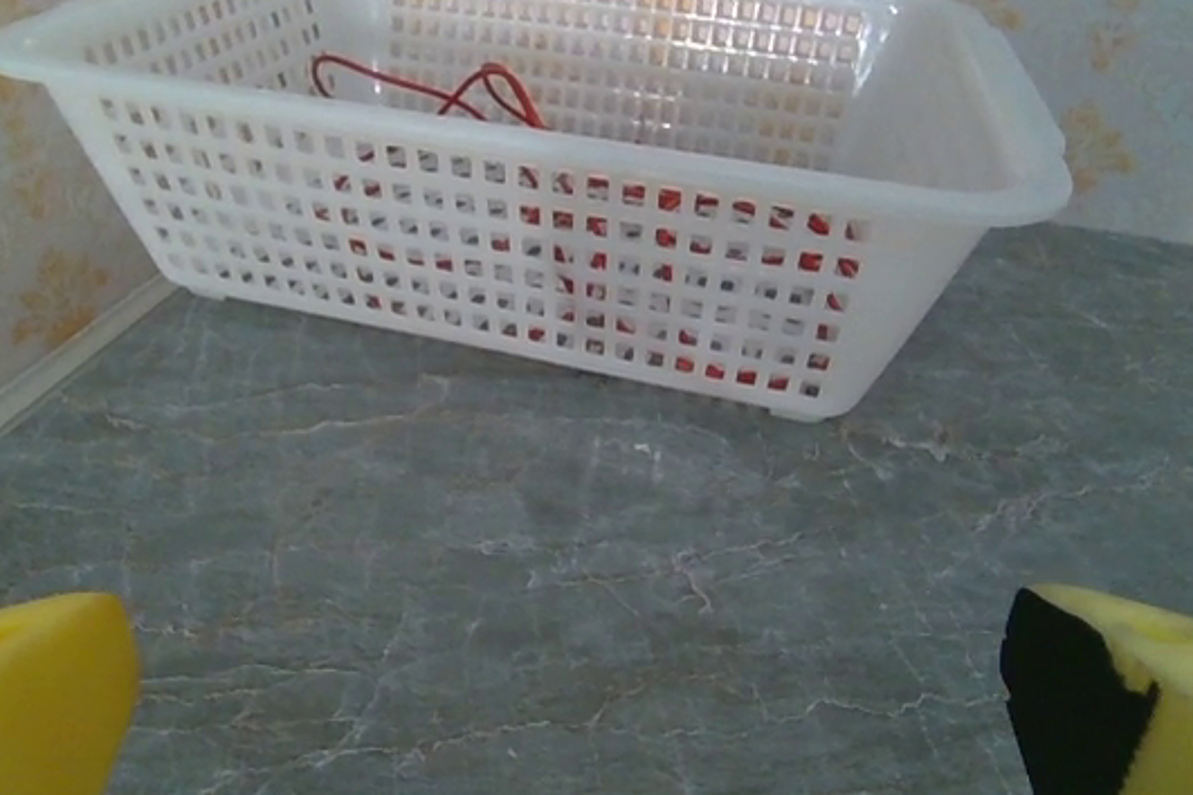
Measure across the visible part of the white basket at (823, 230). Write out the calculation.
Physical size ≈ 28.6 cm
Edge pixels: (49, 90), (1001, 226)
Size in the image = √((1001 - 49)² + (226 - 90)²) = 962 px
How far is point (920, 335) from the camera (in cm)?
36.2
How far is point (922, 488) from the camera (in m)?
0.285
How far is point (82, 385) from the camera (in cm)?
30.8
